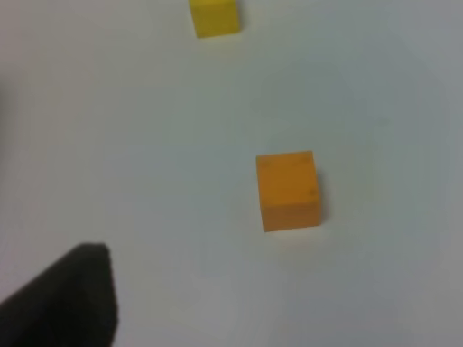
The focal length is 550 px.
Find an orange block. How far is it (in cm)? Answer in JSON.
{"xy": [287, 191], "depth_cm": 35.8}
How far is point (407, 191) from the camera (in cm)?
39.9
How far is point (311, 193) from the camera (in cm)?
35.6
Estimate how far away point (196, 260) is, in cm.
36.7
